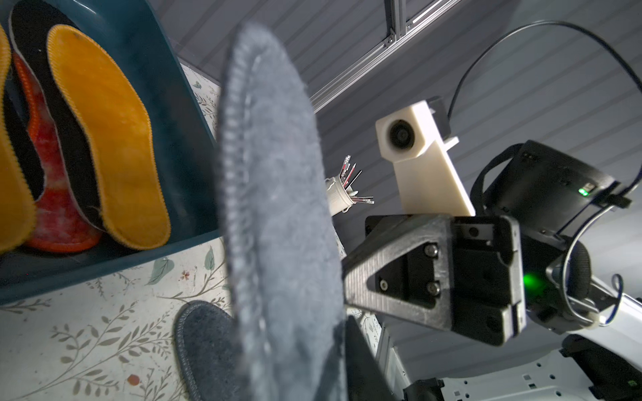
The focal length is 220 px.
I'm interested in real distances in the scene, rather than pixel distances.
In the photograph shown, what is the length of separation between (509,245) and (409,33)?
748 mm

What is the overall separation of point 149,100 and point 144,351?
271 millimetres

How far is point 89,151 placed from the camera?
195mm

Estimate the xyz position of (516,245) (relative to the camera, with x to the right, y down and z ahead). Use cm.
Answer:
(10.5, 2.3, 12.0)

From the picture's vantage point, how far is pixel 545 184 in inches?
6.22

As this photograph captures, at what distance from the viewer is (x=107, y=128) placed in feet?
0.710

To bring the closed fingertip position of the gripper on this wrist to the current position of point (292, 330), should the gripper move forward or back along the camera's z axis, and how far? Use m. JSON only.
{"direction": "back", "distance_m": 0.028}

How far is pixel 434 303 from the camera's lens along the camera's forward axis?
0.122 meters

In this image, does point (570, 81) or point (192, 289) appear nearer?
point (192, 289)

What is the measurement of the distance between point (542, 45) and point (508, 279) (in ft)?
2.515

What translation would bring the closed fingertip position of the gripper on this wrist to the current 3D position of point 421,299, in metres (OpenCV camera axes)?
(0.058, 0.003, 0.034)

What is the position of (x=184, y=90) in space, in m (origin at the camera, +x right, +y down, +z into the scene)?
(-0.172, -0.129, 0.283)

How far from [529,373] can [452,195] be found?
377 millimetres

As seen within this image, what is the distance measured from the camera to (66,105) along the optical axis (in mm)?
194

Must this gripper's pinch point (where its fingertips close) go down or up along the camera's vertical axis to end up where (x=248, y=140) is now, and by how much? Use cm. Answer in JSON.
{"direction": "up", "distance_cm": 6.3}

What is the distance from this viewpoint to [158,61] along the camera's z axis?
29.0 cm

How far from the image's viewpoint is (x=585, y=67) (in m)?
0.543

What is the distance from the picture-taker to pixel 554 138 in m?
0.565

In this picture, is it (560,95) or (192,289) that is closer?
(192,289)

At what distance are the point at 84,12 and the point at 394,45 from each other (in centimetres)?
69.2

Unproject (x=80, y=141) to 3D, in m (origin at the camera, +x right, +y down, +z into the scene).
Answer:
(-0.206, -0.047, 0.192)

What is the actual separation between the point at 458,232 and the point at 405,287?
45mm

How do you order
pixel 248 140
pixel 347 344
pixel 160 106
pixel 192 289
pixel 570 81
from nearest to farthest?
pixel 248 140 < pixel 347 344 < pixel 192 289 < pixel 160 106 < pixel 570 81

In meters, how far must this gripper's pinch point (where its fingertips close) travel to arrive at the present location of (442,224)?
0.085

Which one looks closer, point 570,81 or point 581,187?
point 581,187

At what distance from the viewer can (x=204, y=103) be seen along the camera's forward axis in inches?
16.90

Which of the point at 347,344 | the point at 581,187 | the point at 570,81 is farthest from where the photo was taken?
the point at 570,81
